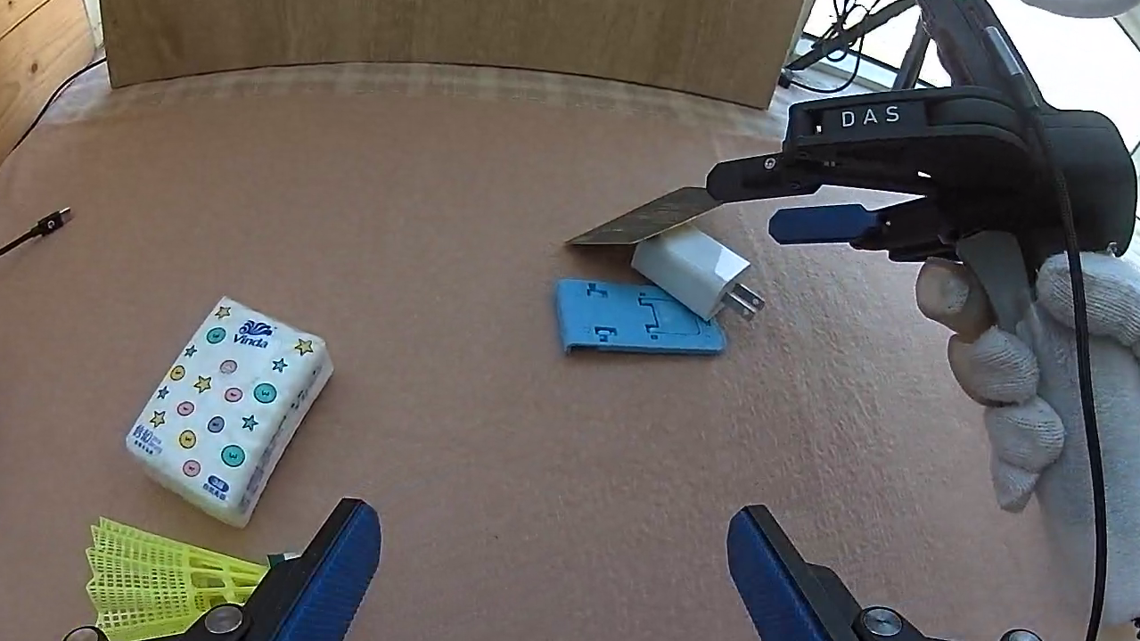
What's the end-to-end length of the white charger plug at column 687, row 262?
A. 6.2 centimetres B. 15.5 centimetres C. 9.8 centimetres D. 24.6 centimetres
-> A
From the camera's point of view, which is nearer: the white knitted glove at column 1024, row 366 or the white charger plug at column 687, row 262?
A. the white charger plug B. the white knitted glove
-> B
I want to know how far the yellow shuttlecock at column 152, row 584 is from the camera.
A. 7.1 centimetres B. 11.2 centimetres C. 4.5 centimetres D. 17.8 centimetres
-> B
